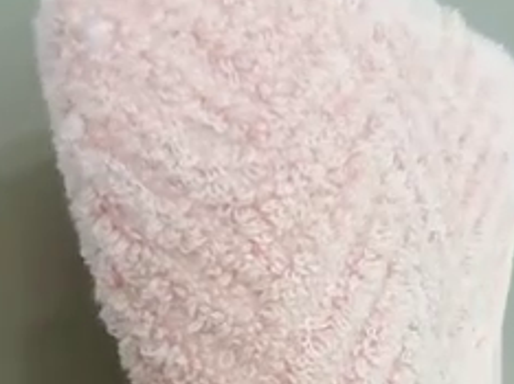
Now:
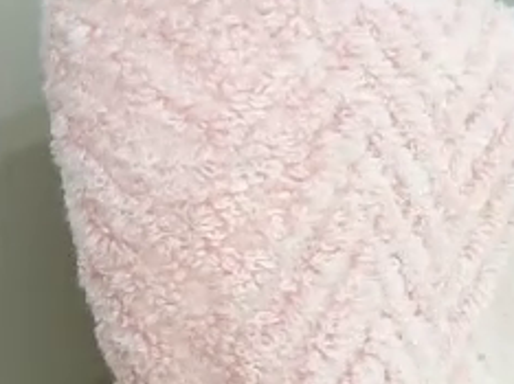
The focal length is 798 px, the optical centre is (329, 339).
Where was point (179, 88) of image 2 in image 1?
moved
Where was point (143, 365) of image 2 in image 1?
moved
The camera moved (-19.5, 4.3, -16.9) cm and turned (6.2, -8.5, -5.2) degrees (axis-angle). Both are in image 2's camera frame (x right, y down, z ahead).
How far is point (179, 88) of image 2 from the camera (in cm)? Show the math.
Match in image 1: it moved, so can't triangulate
Depth by eye ≈ 11.0 cm
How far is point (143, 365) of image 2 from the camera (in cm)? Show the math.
Match in image 1: it moved, so can't triangulate
Depth by eye ≈ 11.4 cm
